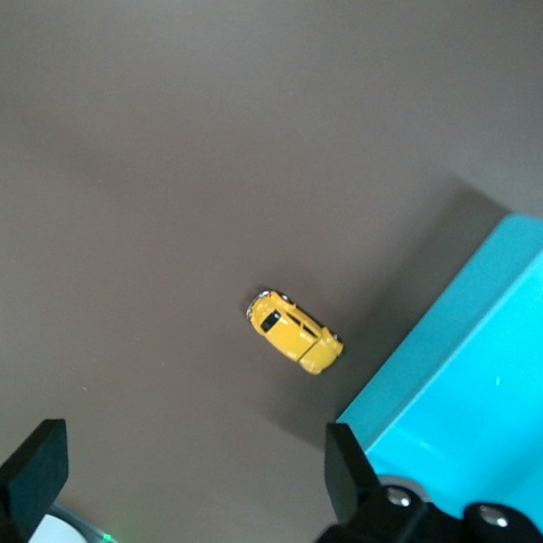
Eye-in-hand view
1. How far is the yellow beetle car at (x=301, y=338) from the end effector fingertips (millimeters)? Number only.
294
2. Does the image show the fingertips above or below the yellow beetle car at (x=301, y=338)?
below
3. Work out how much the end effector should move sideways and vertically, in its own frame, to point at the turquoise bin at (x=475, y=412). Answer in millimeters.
281 to the right / 129 down
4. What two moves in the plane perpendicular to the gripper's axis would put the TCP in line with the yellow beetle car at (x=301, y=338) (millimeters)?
86 to the right / 41 down
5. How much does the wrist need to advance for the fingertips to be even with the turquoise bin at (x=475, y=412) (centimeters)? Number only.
29.5
